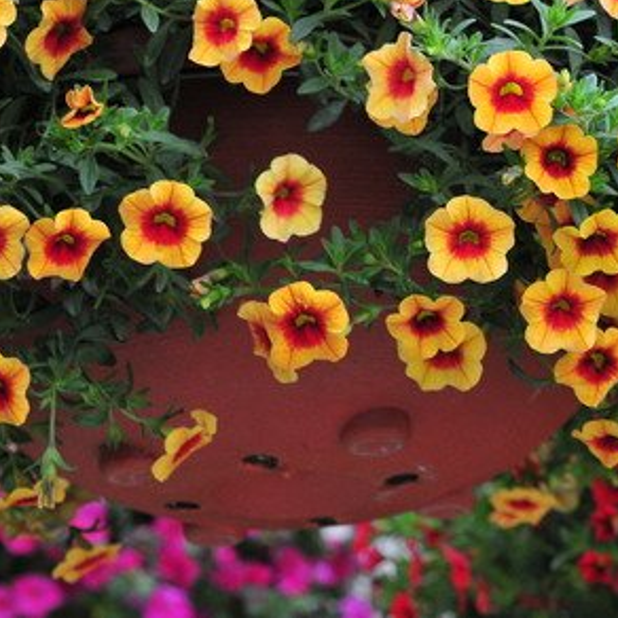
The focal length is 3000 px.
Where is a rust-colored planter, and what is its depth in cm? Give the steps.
Pixel: (331, 405)
Opposite edges: (225, 83), (348, 519)
Size in the image = √((348 - 225)² + (519 - 83)²) = 453 px
Real size ≈ 14.3 cm
Distance from the camera = focal length · real size / size in the image = 3000 · 14.3 / 453 = 94.7 cm
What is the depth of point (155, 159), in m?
0.884
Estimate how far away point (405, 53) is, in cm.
88.0
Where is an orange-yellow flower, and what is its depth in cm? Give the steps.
Pixel: (401, 85)
Opposite edges: (398, 34), (407, 134)
Size in the image = √((407 - 398)² + (134 - 34)²) = 100 px
Real size ≈ 2.9 cm
Distance from the camera = focal length · real size / size in the image = 3000 · 2.9 / 100 = 87.0 cm
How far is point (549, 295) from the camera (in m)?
0.887
